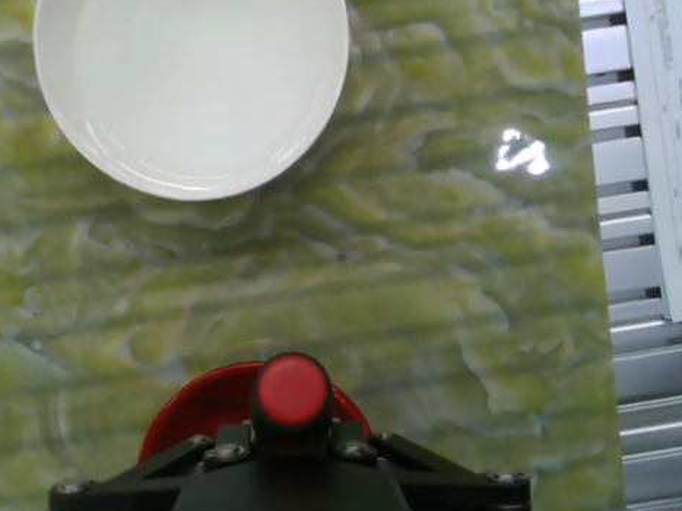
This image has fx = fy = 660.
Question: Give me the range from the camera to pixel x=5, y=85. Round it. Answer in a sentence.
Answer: The camera depth at pixel x=5, y=85 is 45 cm.

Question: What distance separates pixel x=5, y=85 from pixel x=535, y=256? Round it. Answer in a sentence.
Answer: A straight line from pixel x=5, y=85 to pixel x=535, y=256 would be 40 cm long.

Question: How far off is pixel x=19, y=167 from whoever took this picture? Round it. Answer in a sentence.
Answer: Pixel x=19, y=167 has a depth from the camera of 46 cm.

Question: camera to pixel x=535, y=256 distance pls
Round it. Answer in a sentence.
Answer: In camera coordinates, pixel x=535, y=256 has a depth of 49 cm.

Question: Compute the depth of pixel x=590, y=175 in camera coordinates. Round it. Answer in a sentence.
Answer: Judging by eye, pixel x=590, y=175 is 49 cm from the camera.

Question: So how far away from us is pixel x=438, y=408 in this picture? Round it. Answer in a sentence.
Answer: Measured from the camera, pixel x=438, y=408 is 50 cm away.

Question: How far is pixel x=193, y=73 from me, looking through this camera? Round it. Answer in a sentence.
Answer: The distance between the camera and pixel x=193, y=73 comes out to 44 cm.

